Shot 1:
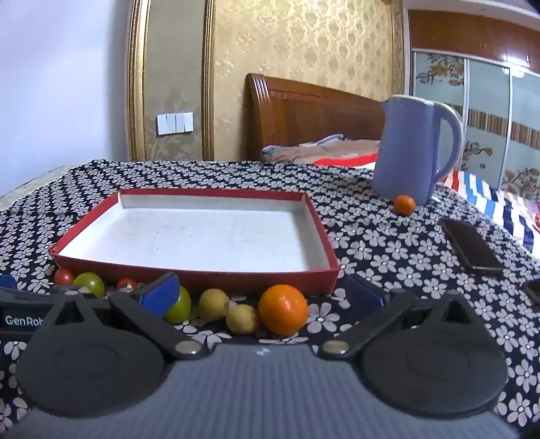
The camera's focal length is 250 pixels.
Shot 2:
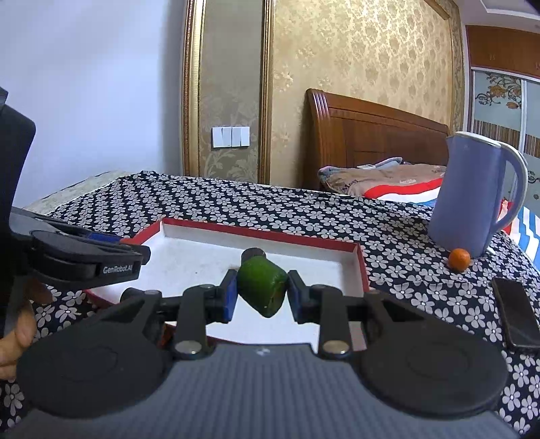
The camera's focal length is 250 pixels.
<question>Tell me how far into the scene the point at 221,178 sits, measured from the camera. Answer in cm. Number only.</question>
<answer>113.8</answer>
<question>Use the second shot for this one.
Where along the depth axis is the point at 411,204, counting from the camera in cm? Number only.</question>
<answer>59.5</answer>
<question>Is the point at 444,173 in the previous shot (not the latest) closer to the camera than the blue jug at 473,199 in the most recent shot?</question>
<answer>no</answer>
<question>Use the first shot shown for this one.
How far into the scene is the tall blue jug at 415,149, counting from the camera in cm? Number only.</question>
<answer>44.4</answer>
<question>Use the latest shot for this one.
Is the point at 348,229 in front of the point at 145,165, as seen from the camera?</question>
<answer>yes</answer>
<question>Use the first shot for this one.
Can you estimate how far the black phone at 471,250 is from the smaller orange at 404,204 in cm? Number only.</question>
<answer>16.1</answer>
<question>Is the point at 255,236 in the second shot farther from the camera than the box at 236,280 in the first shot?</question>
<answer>yes</answer>
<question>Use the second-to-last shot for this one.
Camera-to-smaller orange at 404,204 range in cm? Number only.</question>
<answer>41.6</answer>
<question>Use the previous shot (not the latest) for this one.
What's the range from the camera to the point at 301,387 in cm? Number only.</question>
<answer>4.3</answer>
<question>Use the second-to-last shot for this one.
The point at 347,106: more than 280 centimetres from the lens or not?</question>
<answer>no</answer>
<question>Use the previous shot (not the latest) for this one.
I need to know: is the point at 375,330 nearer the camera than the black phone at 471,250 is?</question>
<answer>yes</answer>
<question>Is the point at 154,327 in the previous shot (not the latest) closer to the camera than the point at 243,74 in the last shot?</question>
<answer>yes</answer>
